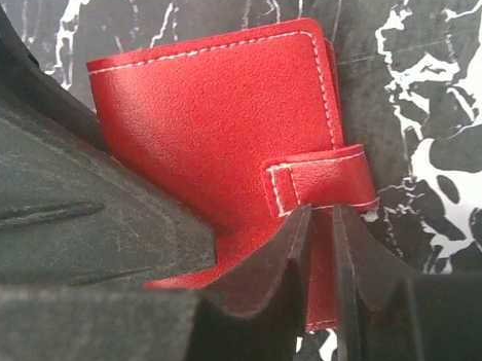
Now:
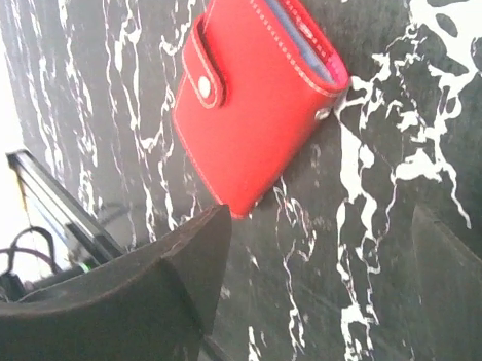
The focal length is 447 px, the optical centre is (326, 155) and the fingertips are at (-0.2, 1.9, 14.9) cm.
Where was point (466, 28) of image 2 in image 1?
[468, 197]
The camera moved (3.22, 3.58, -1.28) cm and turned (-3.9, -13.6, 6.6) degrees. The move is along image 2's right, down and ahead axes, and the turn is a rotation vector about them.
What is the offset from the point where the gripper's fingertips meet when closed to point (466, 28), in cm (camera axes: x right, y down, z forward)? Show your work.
Same point in image 1: (468, 197)
Lens distortion: small
Corrected for the turn = (468, 197) rotated by (3.9, 13.6, -6.6) degrees = (599, 144)
Shift in x = 599 - 466 = 133 px
Pixels from centre = 599 - 326 = 273 px
Depth = (focal length * move right - pixels from centre * move ahead) / shift = (447 * 3.22 - 273 * (-1.28)) / 133 = (1439.34 - (-349.44)) / 133 = 1788.78 / 133 = 13.4 cm
Right of the camera = (x - centre x) * depth / focal length = (466 - 326) * 13.4 / 447 = 4.2 cm
Down from the camera = (y - centre y) * depth / focal length = (28 - 155) * 13.4 / 447 = -3.8 cm
Offset = (right, down, depth) - fingertips = (4.2, -3.8, 13.4) - (-0.2, 1.9, 14.9) = (4.4, -5.7, -1.5) cm
If I closed now, would that point be between the fingertips? no
